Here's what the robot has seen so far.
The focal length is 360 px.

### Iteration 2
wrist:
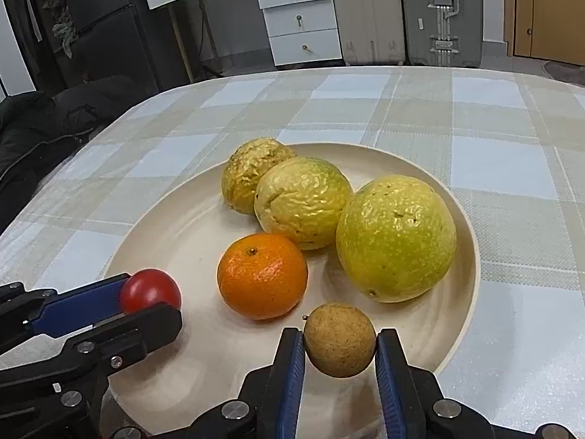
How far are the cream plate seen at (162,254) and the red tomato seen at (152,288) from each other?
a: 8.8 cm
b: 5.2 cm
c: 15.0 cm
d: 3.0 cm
a
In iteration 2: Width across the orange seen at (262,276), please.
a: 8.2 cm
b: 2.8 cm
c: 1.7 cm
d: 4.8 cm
d

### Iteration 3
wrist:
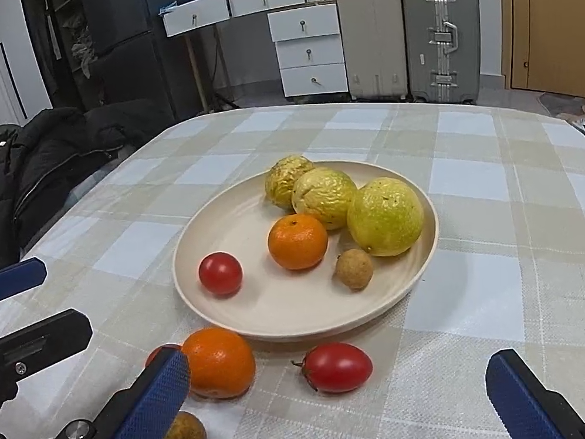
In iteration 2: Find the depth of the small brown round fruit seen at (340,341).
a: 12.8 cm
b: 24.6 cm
a
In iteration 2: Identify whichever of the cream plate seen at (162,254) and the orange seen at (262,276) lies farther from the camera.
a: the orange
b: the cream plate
b
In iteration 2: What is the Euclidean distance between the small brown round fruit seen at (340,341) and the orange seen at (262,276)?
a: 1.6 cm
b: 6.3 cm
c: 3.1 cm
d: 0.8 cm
b
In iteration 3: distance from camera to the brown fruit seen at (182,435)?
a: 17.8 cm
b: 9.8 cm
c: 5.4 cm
a
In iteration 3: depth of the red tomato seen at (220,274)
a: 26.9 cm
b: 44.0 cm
a
